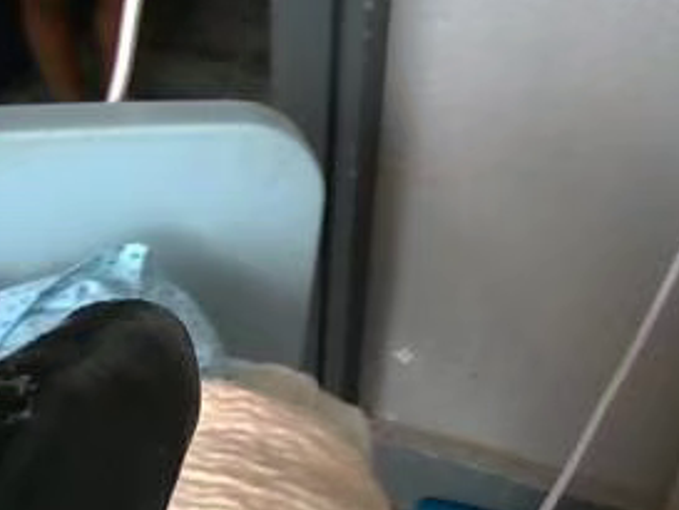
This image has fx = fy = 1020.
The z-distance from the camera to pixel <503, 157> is 83.2 centimeters.
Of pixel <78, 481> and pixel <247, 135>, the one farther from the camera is pixel <247, 135>.
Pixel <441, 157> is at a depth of 84.8 centimeters.
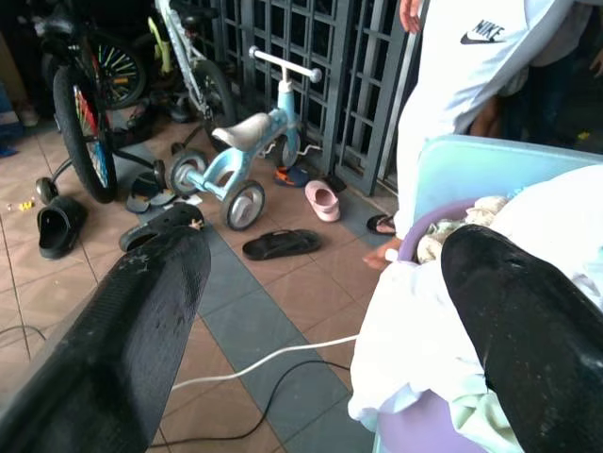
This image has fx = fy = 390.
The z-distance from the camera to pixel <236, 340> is 97.5 centimeters.
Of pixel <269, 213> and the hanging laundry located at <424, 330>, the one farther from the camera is pixel <269, 213>.
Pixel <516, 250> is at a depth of 7.9 centimeters.
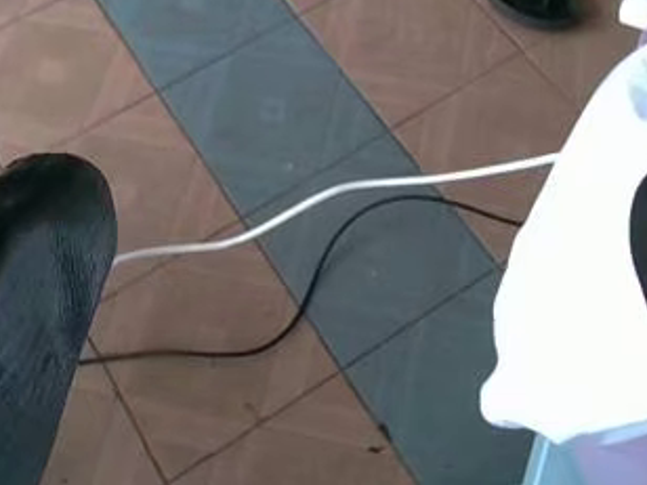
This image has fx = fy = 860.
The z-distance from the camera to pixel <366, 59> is 97.2 centimeters.
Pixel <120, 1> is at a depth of 100.6 centimeters.
